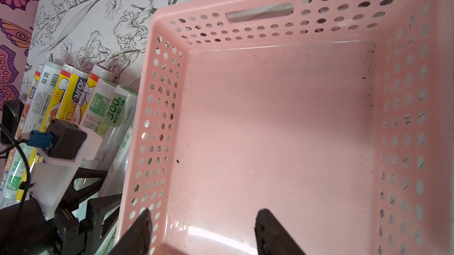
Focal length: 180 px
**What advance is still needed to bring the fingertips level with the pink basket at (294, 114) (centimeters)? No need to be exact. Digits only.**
13

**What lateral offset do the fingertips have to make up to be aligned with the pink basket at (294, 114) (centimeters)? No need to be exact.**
10 to the right

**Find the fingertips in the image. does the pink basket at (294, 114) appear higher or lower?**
higher

